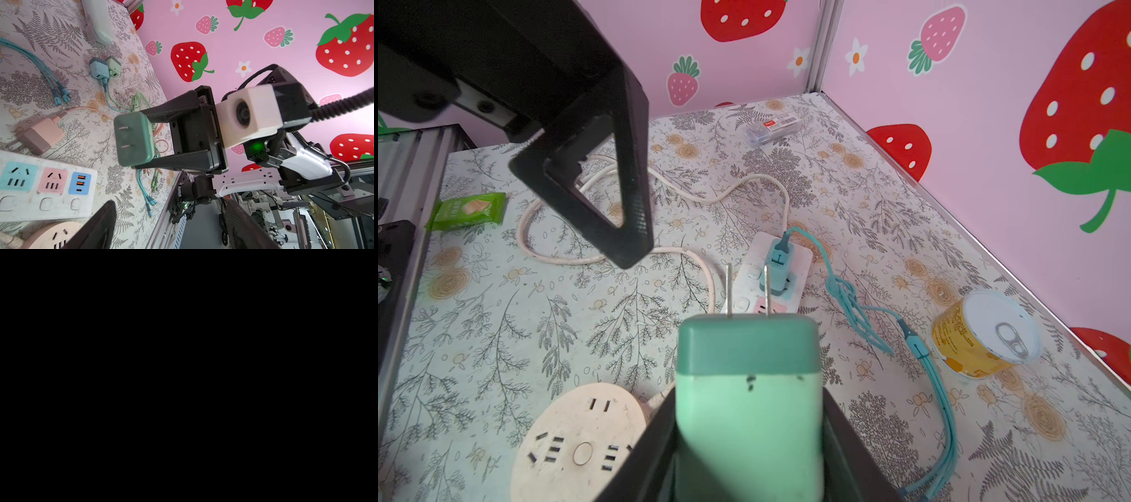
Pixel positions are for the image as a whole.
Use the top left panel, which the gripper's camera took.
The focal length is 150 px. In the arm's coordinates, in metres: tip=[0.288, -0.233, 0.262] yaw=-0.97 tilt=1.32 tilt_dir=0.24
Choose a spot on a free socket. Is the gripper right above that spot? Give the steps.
Free socket: pixel (52, 180)
Where the gripper would land: (22, 232)
Error right in the image ≈ -0.001 m
Error up in the image ≈ 0.062 m
Image right, in the arm's axes = (cos(yaw), sin(yaw)) = (cos(-0.97), sin(-0.97)) = (0.565, -0.825)
Image up, in the arm's axes = (-sin(yaw), cos(yaw)) = (0.825, 0.565)
Move = error right * image right + error up * image up = -0.001 * (0.565, -0.825) + 0.062 * (0.825, 0.565) = (0.051, 0.036) m
New position = tip + move = (0.288, -0.233) + (0.051, 0.036) = (0.339, -0.197) m
Length of the move = sqrt(0.051^2 + 0.036^2) = 0.062 m
Lined up (within 0.02 m)? 0.062 >= 0.02, so no
